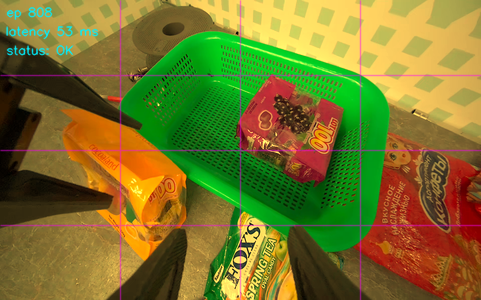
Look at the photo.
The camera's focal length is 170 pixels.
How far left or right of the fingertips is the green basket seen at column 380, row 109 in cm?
Just about 21.1 centimeters right.

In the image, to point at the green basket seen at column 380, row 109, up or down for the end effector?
Go up to aim at the green basket seen at column 380, row 109.

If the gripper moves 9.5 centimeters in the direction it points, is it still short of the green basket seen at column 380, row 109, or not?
yes

